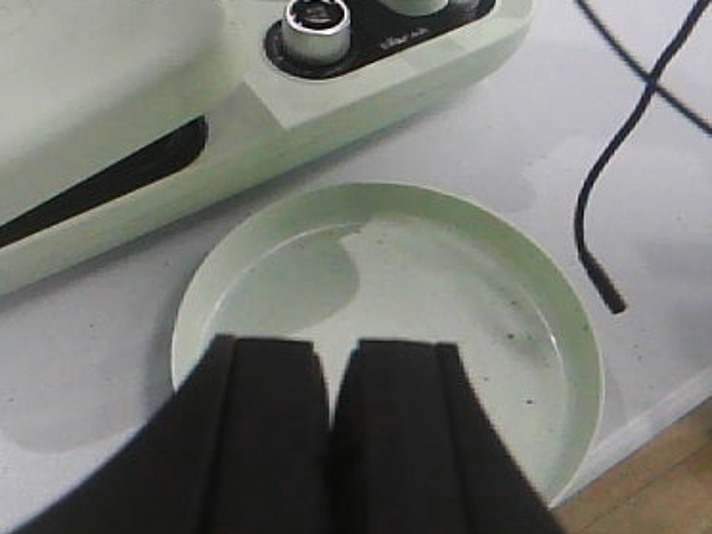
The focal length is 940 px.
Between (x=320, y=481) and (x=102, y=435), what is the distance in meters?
0.328

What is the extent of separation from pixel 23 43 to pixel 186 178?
0.087 metres

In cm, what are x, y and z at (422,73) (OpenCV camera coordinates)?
(3.3, -9.5, 45.6)

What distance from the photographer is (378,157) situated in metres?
0.497

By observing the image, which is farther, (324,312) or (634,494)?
(634,494)

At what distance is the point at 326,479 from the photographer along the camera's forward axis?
9.0 cm

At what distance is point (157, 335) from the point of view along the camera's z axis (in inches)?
16.77

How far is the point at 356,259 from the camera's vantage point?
0.452 meters

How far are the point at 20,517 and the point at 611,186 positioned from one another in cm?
32.5

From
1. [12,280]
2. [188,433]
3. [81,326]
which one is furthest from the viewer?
[81,326]

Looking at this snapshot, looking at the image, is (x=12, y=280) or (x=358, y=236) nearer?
(x=12, y=280)

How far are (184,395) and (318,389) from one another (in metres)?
0.015

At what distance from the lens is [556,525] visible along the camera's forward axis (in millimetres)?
85

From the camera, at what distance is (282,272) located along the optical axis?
444 millimetres

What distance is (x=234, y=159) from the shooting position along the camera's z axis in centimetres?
41.9

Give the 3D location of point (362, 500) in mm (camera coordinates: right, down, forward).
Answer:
(1, 21, 86)

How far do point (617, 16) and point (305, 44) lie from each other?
237 mm

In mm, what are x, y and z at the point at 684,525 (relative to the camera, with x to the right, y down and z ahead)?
(403, 315, 1200)

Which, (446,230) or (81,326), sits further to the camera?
(446,230)

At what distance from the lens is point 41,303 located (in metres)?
0.431

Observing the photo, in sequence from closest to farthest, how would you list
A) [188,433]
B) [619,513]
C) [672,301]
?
[188,433] < [672,301] < [619,513]

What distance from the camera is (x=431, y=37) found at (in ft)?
1.537

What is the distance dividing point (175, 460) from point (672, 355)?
0.390 metres
